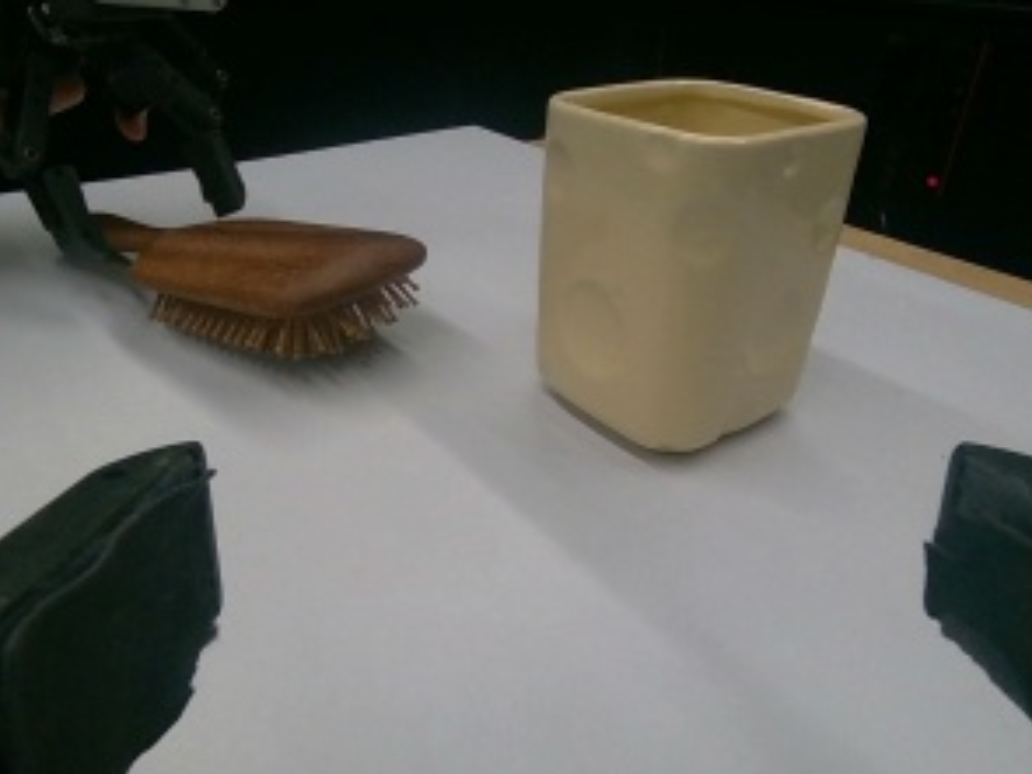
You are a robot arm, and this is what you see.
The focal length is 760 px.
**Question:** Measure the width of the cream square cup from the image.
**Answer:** 0.10 m

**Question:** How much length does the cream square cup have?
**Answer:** 0.14 m

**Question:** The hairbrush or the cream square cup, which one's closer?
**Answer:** The cream square cup

